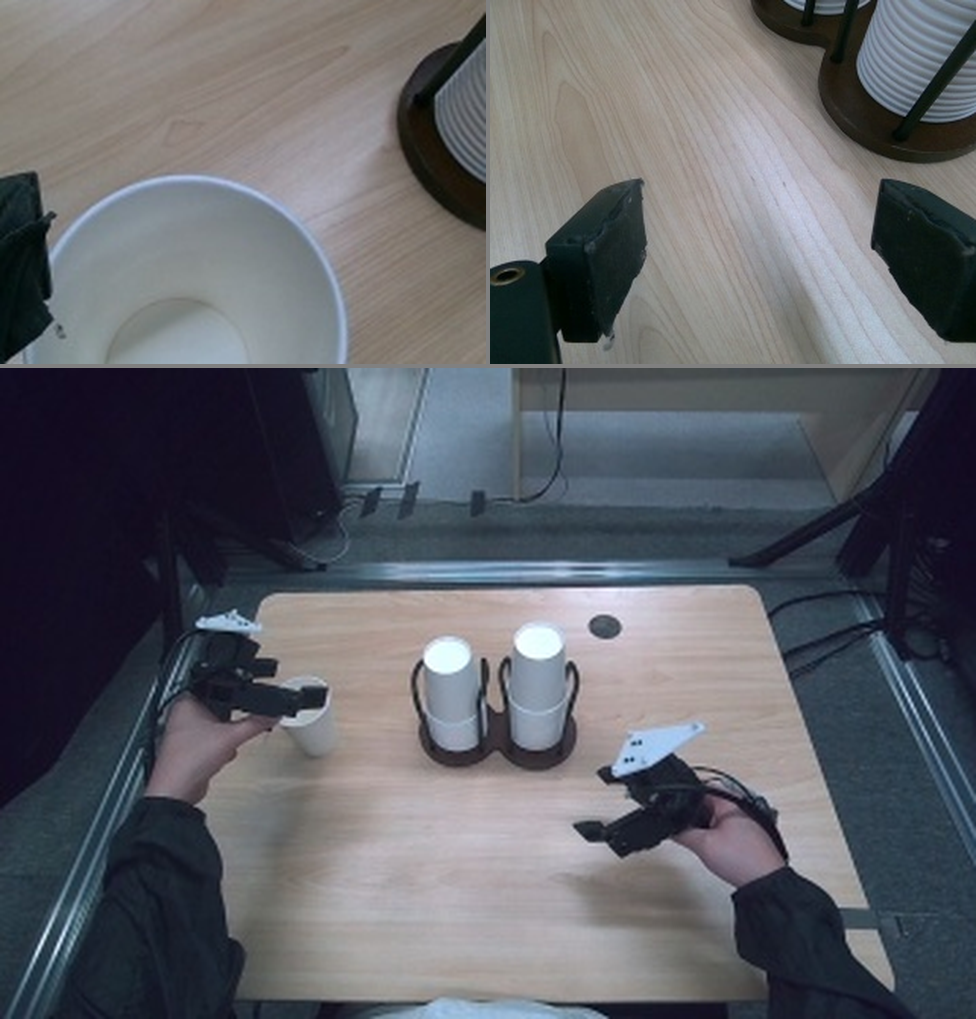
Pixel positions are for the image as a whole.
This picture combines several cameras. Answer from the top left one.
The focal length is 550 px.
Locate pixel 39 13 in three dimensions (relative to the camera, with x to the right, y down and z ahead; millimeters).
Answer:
(-100, -82, 272)

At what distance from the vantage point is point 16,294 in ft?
0.262

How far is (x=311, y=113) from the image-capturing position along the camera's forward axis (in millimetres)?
268

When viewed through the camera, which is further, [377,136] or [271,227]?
[377,136]

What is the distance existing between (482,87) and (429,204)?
0.194 ft

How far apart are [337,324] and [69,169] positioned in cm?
14.6

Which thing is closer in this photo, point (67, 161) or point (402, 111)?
point (67, 161)

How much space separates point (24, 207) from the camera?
3.36 inches

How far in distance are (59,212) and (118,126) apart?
4.8cm

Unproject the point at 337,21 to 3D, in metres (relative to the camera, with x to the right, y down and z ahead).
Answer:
(0.051, -0.086, 0.297)

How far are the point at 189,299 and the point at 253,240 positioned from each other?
68 millimetres

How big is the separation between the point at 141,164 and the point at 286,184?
2.56 inches

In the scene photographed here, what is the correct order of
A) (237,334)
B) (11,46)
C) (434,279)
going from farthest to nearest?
(11,46), (434,279), (237,334)

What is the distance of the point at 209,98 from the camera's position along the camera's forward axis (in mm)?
264

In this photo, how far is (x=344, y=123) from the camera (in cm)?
26.8

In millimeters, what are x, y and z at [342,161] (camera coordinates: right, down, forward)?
(47, -10, 258)

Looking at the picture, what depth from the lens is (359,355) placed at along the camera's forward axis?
0.220 m

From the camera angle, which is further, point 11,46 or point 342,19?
point 342,19

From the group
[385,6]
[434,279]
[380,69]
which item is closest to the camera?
[434,279]

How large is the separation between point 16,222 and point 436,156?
0.684ft

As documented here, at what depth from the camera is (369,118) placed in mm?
272

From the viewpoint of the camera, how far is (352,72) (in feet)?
0.927

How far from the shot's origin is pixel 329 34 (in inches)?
11.50
